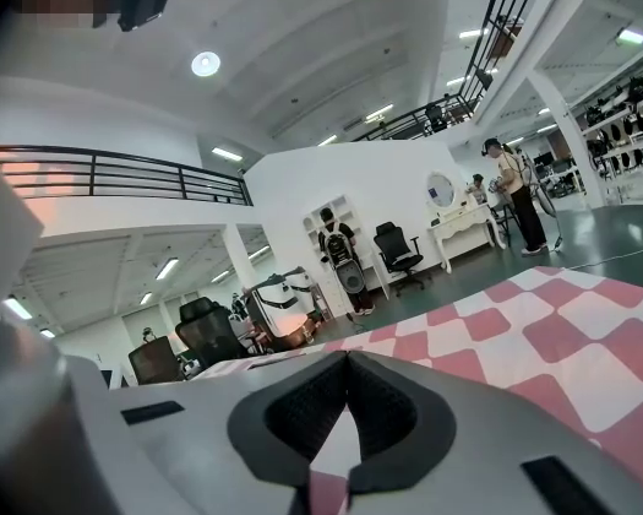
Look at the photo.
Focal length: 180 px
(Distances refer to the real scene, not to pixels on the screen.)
How long would a straight line from the spot at (413, 201) to the spot at (415, 96) be?
approximately 6.18 m

What is the distance between the camera and the spot at (413, 201)?
approximately 2.78 m

Depth of the spot at (415, 96) from the viewer?
approximately 5.26 m

What is the distance between the camera and the spot at (417, 238)?
approximately 2.59 m

Depth to the spot at (257, 184), please.
approximately 3.95 m

Find the distance between the spot at (474, 213) and the camera.
approximately 2.14 m

What distance separates the spot at (413, 299) from the camera?
approximately 2.18 m

Estimate the distance from the camera to the spot at (488, 269).
approximately 1.76 m

